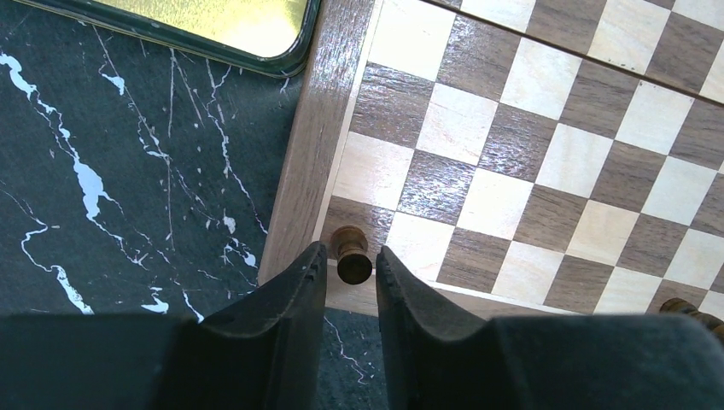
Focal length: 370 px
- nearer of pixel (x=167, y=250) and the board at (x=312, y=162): the board at (x=312, y=162)
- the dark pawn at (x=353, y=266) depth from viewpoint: 14 cm
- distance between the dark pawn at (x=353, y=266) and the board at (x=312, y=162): 5 cm
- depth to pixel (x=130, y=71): 17 cm
